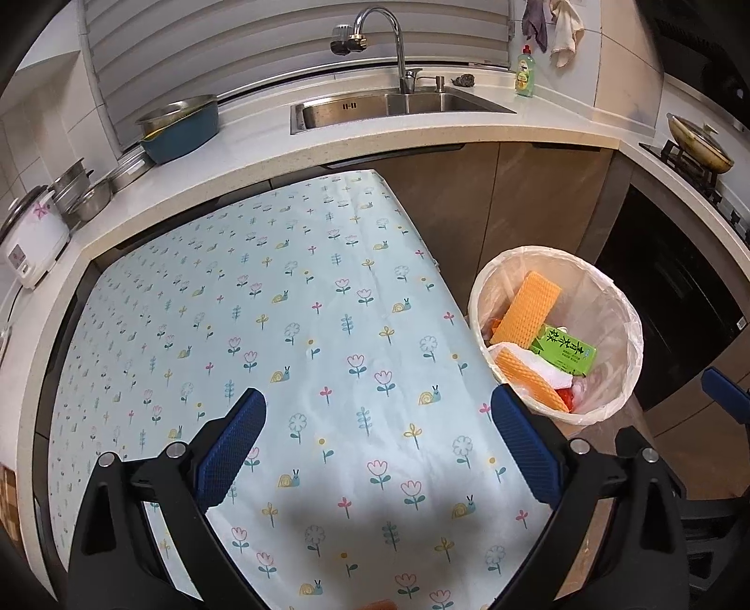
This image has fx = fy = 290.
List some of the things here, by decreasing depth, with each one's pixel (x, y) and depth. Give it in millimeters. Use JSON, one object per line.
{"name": "stainless steel sink", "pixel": [333, 110], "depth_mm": 802}
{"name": "orange sponge", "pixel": [530, 308], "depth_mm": 382}
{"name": "white trash bin", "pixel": [593, 310], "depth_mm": 347}
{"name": "orange sponge", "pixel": [517, 372], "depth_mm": 346}
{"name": "green box", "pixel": [572, 355], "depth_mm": 343}

